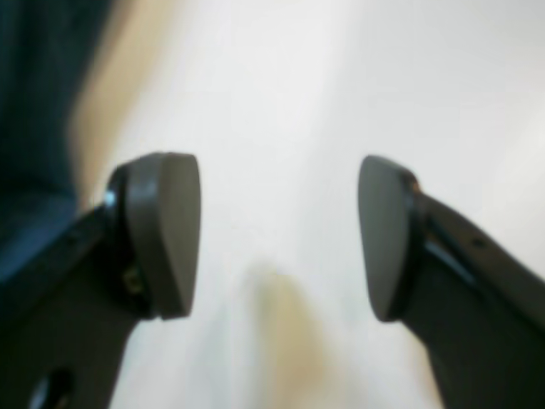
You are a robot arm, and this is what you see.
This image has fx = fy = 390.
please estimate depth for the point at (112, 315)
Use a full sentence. The camera sees the point at (112, 315) at a depth of 83mm.
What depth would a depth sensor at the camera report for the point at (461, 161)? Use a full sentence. From where the picture was taken, the point at (461, 161) is about 178mm away.
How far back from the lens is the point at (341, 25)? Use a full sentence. The z-distance from the camera to the point at (341, 25) is 174mm.
